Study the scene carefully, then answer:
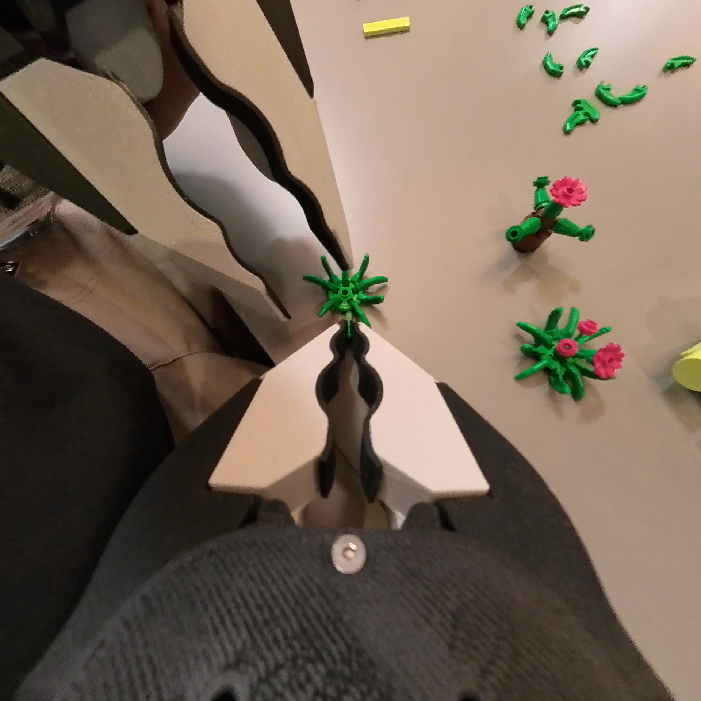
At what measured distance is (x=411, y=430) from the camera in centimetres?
7.7

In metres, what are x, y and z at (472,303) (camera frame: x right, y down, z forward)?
(0.066, -0.025, 0.158)

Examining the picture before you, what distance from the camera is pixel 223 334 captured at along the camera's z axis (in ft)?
0.792

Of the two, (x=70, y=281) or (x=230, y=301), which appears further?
(x=70, y=281)

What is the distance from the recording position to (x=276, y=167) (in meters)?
0.111

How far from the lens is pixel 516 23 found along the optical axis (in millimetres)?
203

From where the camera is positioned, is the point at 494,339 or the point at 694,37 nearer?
the point at 494,339

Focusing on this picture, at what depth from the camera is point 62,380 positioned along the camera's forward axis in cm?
12.3

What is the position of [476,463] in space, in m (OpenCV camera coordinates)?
(0.030, 0.027, 0.069)

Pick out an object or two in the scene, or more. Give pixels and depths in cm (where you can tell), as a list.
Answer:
- yellow bar (387, 26): 20.3 cm
- small green stem (348, 324)

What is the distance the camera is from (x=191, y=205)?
100mm

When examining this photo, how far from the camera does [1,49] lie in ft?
0.232

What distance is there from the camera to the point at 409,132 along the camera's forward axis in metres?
0.185

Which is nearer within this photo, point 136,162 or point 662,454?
point 136,162

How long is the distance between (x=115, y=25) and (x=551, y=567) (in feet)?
0.581

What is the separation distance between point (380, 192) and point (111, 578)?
0.634 ft

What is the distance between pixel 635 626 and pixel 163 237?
237 mm

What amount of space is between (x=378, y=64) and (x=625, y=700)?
0.289 metres
